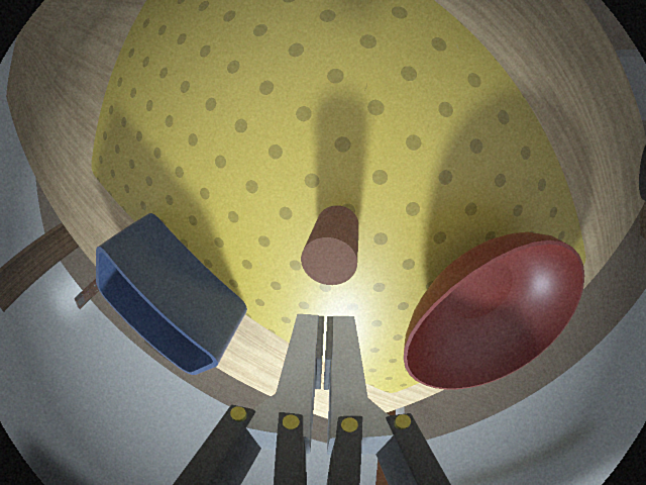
Taken left-right from the claw, the bowl located at (493, 310) is located 18.9 centimeters to the right.
Relative to the end effector, the point at (447, 98) falls on the right.
The horizontal and vertical correction to target the cylinder located at (332, 247) is 0.3 centimeters to the right and 2.1 centimeters up.
The approach-axis offset between the TCP and the bowl located at (493, 310) is 8.8 centimeters.
In the left-right direction, the bin located at (169, 294) is displaced from the claw by 15.4 centimeters to the left.
From where the picture was taken, the cylinder located at (332, 247) is about 13.6 centimeters away.
